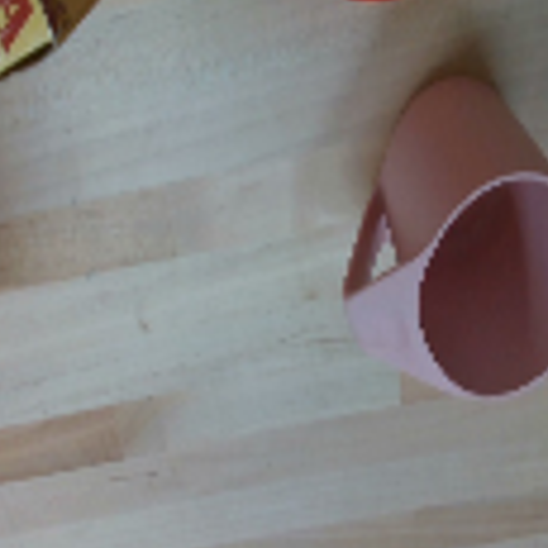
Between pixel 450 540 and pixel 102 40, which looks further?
pixel 450 540

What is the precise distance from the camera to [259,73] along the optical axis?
31.2 cm

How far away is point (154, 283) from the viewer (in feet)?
1.17

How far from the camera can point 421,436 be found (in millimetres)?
401

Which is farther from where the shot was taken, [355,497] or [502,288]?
[355,497]

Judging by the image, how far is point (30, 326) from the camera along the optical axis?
363 mm

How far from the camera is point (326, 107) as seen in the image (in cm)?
31.9

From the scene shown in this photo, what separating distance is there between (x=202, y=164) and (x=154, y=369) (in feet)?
0.35

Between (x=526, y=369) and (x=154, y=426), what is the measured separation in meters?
0.23

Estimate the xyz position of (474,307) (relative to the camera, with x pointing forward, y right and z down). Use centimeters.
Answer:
(29.6, 10.0, 1.3)

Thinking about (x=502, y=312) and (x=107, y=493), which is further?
(x=107, y=493)

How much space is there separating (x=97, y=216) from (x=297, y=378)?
0.474 feet

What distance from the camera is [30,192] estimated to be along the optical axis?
1.085 ft

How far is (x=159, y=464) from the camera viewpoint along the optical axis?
0.40m

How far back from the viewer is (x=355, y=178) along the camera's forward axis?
0.33 m

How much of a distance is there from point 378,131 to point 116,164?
0.474 feet

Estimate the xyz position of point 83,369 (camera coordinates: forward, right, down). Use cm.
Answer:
(37.5, -12.1, 4.5)

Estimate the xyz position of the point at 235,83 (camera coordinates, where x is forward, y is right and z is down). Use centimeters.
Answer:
(31.3, -2.0, -7.6)

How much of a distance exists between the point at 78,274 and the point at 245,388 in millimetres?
116

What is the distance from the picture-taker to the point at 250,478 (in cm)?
41.0

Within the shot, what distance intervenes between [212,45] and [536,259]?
179 mm
